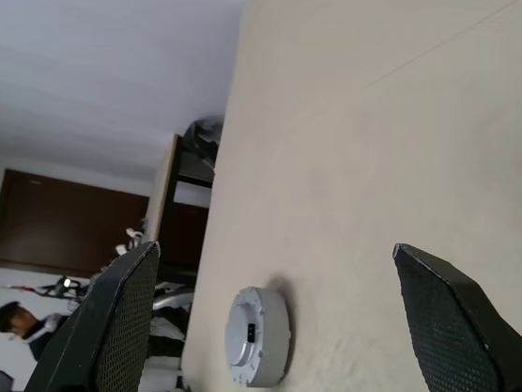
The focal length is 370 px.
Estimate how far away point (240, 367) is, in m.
0.348
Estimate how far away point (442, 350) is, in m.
0.078
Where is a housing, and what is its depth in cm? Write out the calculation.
Position in the image: (258, 337)
Edges: (253, 386), (261, 288)
Apparent size = sqrt((261 - 253)**2 + (386 - 288)**2) = 98 px
Actual size ~ 8.7 cm
Depth = focal length * actual size / apparent size = 370 * 8.7 / 98 = 32.8 cm
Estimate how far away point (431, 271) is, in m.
0.083
